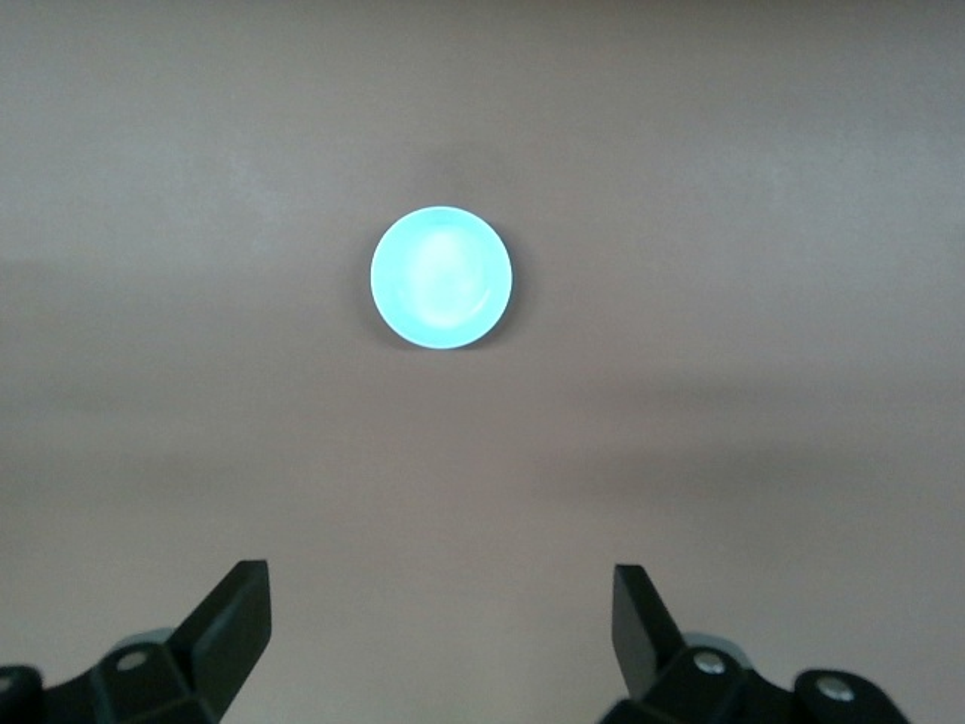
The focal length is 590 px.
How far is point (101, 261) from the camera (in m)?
0.532
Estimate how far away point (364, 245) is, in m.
0.532
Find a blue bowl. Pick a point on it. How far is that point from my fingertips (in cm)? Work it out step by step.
Where the fingertips would meet: at (447, 576), depth ≈ 16.4 cm
Blue bowl: at (441, 278), depth ≈ 53.1 cm
Forward = object depth - fingertip depth = 53.1 - 16.4 = 36.7 cm
Right of the fingertips ≈ -3.0 cm
Down from the fingertips ≈ -13.8 cm
Straight-line distance = √(forward² + right² + down²) = √(36.7² + (-3.0)² + (-13.8)²) = 39.3 cm
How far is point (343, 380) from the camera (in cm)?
55.2
